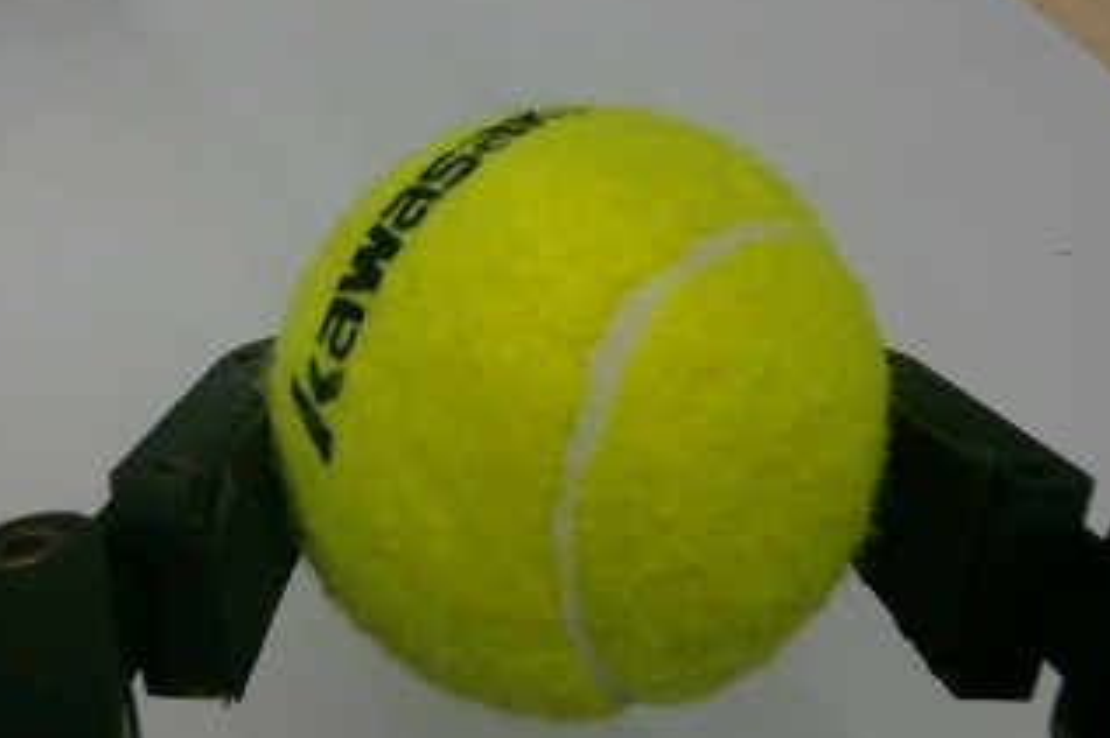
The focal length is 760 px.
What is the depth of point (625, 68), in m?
0.240
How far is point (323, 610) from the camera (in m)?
0.190
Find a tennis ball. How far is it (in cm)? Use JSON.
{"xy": [576, 382], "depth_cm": 6.1}
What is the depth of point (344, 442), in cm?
7.0
